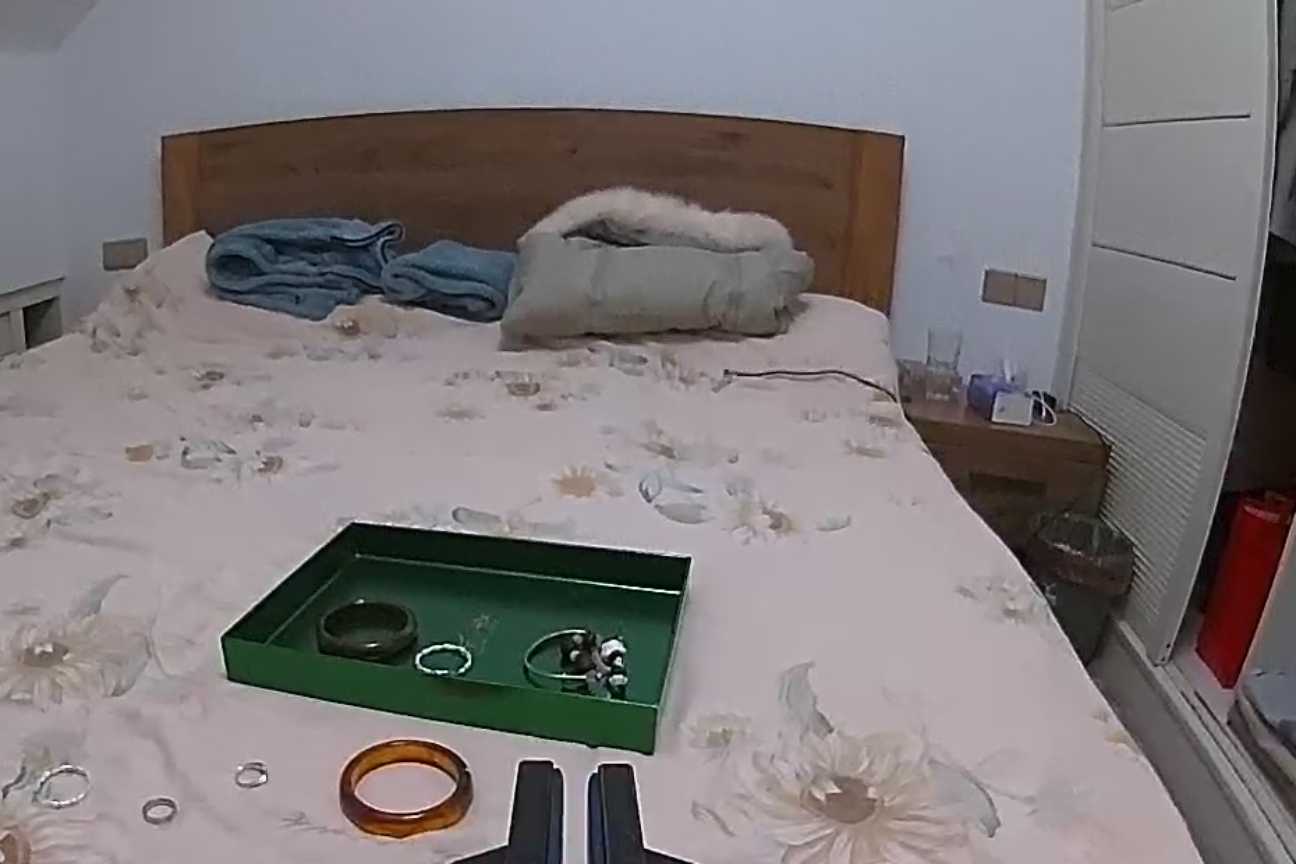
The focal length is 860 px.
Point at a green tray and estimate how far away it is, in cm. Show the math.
Position in the image: (495, 595)
Edge pixels: (269, 593), (672, 656)
Size in pixels = sqrt((672 - 269)^2 + (656 - 593)^2) = 408 px
Real size: about 31.1 cm
Depth = focal length * real size / size in pixels = 860 * 31.1 / 408 = 65.6 cm
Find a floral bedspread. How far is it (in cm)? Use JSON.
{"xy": [7, 576], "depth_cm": 68.1}
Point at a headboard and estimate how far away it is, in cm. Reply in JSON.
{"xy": [456, 173], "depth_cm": 188.7}
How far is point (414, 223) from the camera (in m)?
1.95
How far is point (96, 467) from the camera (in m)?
0.95
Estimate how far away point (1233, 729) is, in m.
1.14
